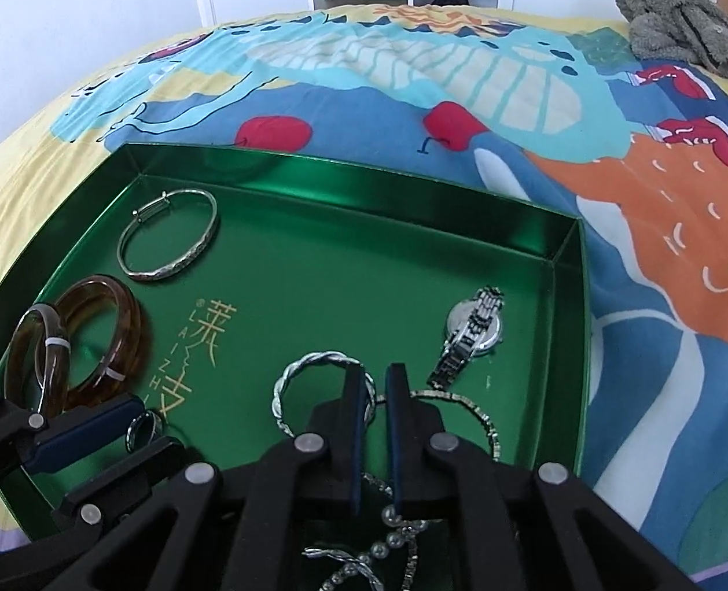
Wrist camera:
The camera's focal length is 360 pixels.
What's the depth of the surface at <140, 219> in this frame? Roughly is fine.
0.19 metres
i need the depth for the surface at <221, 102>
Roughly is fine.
0.29 metres
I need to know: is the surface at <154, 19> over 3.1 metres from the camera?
no
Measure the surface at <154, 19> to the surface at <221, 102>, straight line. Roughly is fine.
2.11 metres
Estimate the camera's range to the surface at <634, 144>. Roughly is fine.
0.21 metres
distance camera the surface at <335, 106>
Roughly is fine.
0.25 metres
